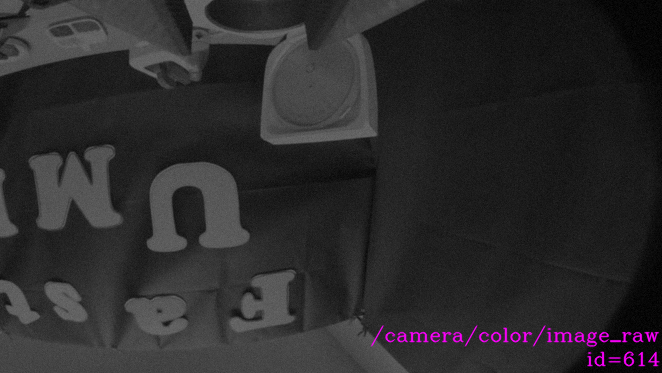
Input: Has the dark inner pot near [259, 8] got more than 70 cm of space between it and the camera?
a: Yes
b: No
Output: b: No
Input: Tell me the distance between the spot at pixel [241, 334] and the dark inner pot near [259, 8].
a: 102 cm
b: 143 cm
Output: b: 143 cm
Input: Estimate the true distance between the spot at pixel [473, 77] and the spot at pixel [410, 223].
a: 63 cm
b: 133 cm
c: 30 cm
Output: a: 63 cm
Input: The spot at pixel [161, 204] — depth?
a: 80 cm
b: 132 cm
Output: a: 80 cm
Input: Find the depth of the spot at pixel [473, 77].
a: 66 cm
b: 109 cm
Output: a: 66 cm
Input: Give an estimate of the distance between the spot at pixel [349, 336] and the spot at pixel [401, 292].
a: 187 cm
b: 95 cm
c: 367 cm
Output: a: 187 cm
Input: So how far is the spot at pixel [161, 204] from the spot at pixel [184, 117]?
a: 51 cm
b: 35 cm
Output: b: 35 cm
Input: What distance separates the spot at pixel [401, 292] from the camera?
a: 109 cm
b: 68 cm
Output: a: 109 cm
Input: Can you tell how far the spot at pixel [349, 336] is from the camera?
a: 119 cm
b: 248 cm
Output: b: 248 cm
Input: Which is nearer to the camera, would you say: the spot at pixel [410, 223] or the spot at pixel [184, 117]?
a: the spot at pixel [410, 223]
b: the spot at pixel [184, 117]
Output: b: the spot at pixel [184, 117]
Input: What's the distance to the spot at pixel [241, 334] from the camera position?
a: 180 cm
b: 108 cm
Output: b: 108 cm
